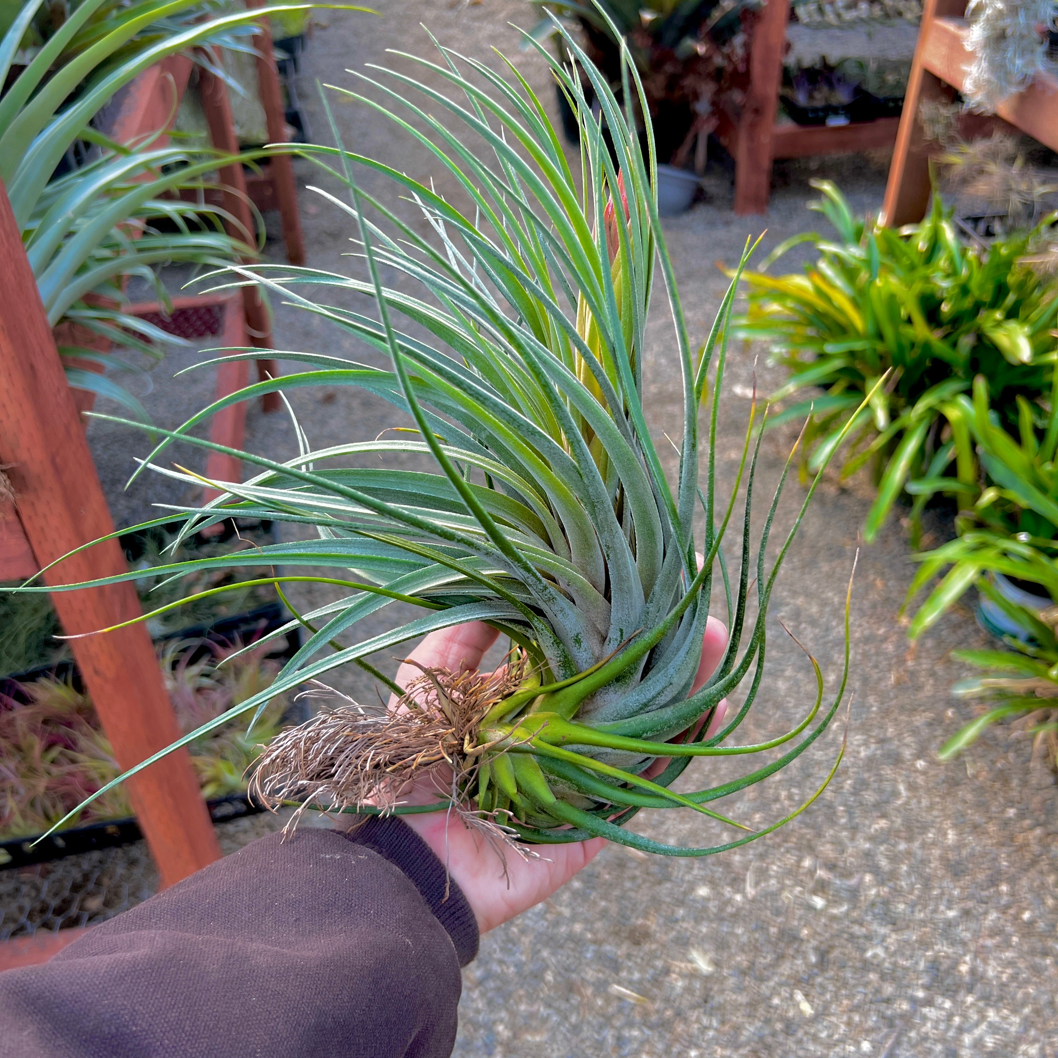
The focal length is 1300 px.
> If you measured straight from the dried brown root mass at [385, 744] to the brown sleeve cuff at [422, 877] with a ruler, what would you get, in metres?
~0.072 metres.
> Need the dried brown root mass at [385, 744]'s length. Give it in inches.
~5.3 inches.
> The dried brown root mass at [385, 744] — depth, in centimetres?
~58.2 centimetres.
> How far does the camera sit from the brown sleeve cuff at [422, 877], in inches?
~23.9 inches.
